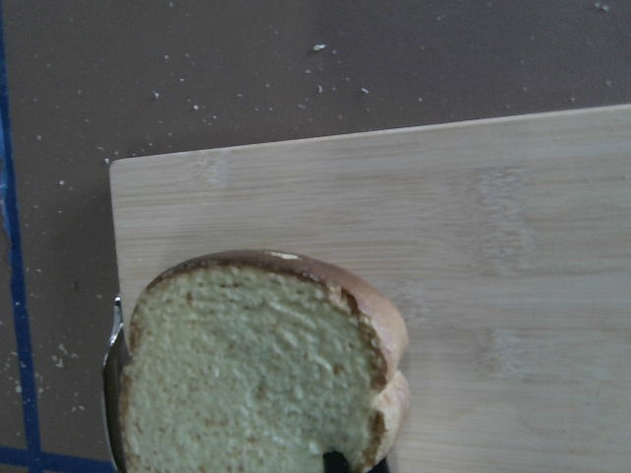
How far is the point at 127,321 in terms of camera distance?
21.0 centimetres

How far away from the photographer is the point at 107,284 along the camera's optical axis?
0.227m

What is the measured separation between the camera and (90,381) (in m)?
0.235

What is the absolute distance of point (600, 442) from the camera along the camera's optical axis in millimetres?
165

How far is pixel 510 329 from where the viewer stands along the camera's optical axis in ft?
0.554

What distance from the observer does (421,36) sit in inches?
7.06

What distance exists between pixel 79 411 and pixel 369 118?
0.209 metres

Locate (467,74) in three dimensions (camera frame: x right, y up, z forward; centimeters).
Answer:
(5.8, 6.2, 17.6)

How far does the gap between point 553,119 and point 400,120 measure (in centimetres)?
5.5

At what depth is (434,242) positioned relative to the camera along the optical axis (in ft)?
0.563

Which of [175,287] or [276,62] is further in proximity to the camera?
[276,62]

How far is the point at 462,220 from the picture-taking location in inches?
6.62

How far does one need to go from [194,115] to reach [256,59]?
38 mm

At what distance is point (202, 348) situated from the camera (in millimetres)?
147

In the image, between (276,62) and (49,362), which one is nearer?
(276,62)

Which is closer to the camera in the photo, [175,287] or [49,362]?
[175,287]

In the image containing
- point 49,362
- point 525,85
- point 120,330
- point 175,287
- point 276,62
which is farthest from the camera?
point 49,362

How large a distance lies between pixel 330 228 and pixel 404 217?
29 mm

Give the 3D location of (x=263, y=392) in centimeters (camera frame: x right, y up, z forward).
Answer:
(-1.6, -4.9, 14.2)

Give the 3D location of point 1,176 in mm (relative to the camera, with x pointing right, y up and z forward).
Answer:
(-167, 31, 240)

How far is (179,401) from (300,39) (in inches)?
5.85

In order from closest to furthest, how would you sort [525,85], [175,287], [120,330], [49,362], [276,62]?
[175,287] < [525,85] < [276,62] < [120,330] < [49,362]

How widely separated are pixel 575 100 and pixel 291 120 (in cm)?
10.9
